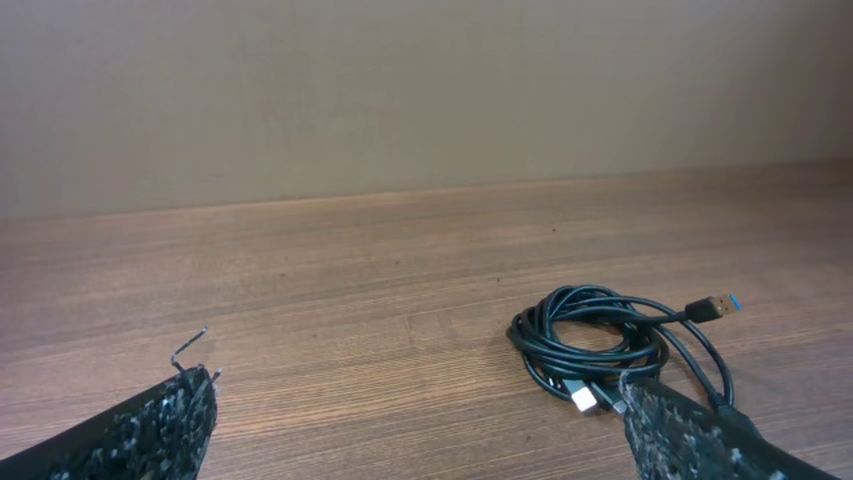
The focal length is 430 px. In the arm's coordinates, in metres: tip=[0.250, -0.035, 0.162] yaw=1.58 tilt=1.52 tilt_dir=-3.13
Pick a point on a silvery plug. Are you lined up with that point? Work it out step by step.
Silvery plug: pixel (584, 398)
Spot straight below the gripper: below the picture
Error right in the picture: about 0.108 m
Error up in the picture: about 0.142 m
Picture right, in the arm's axes = (cos(yaw), sin(yaw)) = (cos(1.58), sin(1.58)) = (-0.009, 1.000)
Picture up, in the arm's axes = (-sin(yaw), cos(yaw)) = (-1.000, -0.009)
Move = error right * picture right + error up * picture up = 0.108 * (-0.009, 1.000) + 0.142 * (-1.000, -0.009) = (-0.143, 0.107) m
Target = tip + move = (0.250, -0.035) + (-0.143, 0.107) = (0.107, 0.072) m
Distance to move = sqrt((-0.143)^2 + 0.107^2) = 0.179 m
Lined up (within 0.02 m)? 0.179 >= 0.02, so no
